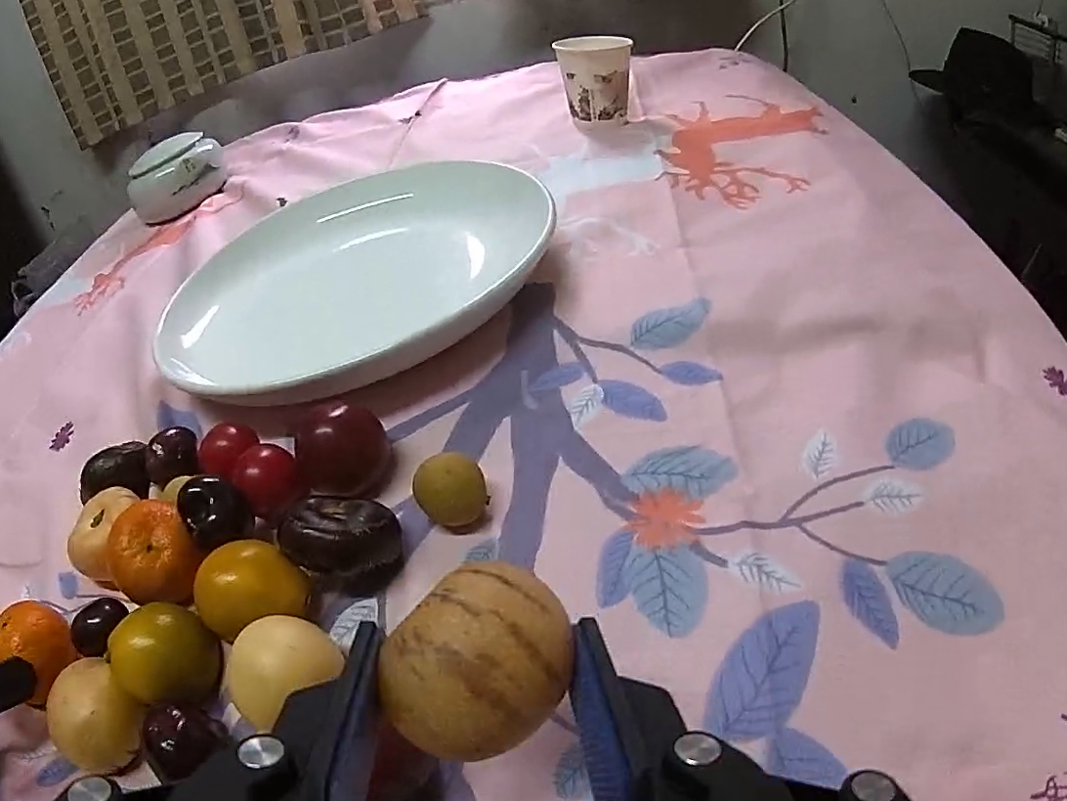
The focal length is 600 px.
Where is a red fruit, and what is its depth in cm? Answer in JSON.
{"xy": [403, 767], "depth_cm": 14.5}
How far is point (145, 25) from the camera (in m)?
0.89
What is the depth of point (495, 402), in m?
0.26
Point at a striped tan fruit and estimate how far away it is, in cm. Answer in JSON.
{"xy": [476, 661], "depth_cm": 9.9}
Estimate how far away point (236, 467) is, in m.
0.24
